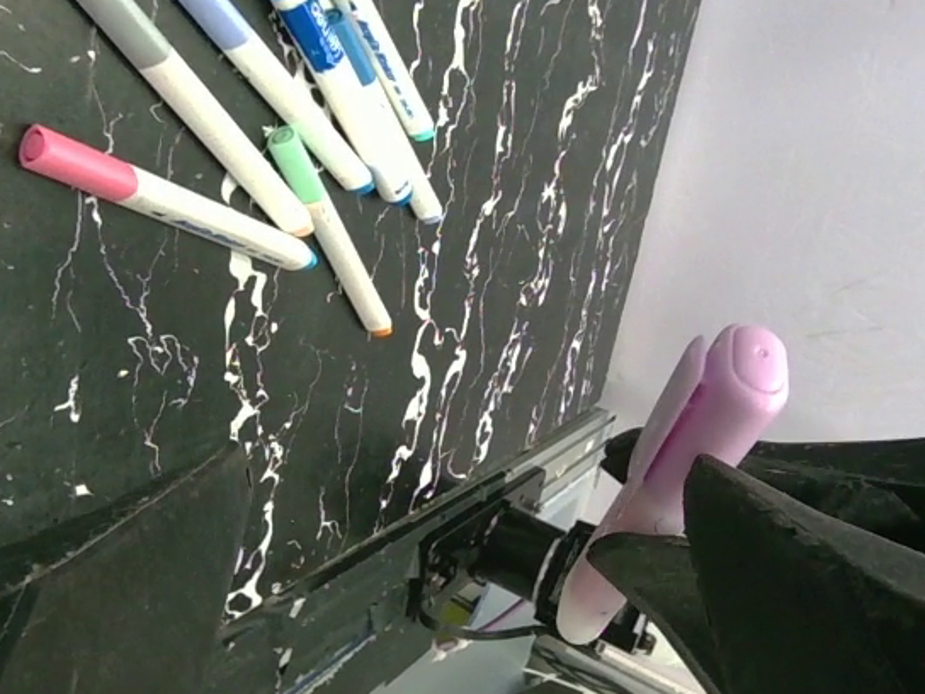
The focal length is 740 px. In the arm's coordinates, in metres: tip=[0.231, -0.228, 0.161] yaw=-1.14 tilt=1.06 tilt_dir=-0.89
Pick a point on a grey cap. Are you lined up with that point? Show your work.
Grey cap: at (116, 19)
Where the gripper would land, going straight down: (17, 284)
Offset right in the image ≈ 0.051 m
Offset up in the image ≈ 0.061 m
Image right, in the arm's axes = (cos(yaw), sin(yaw)) = (cos(-1.14), sin(-1.14)) = (0.418, -0.909)
Image up, in the arm's axes = (-sin(yaw), cos(yaw)) = (0.909, 0.418)
Move = offset right × image right + offset up × image up = 0.051 × (0.418, -0.909) + 0.061 × (0.909, 0.418) = (0.077, -0.021) m
Target = tip + move = (0.231, -0.228) + (0.077, -0.021) = (0.308, -0.249) m
Distance to move = √(0.077² + (-0.021)²) = 0.080 m
Lined up (within 0.02 m)? 0.080 ≥ 0.02, so no
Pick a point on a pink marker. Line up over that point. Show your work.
Pink marker: at (56, 155)
Where the gripper would land, going straight down: (17, 284)
Offset right in the image ≈ 0.020 m
Offset up in the image ≈ 0.032 m
Image right, in the arm's axes = (cos(yaw), sin(yaw)) = (cos(-1.14), sin(-1.14)) = (0.418, -0.909)
Image up, in the arm's axes = (-sin(yaw), cos(yaw)) = (0.909, 0.418)
Move = offset right × image right + offset up × image up = 0.020 × (0.418, -0.909) + 0.032 × (0.909, 0.418) = (0.037, -0.005) m
Target = tip + move = (0.231, -0.228) + (0.037, -0.005) = (0.268, -0.233) m
Distance to move = √(0.037² + (-0.005)²) = 0.037 m
Lined up to begin with (within 0.02 m)? 0.037 ≥ 0.02, so no
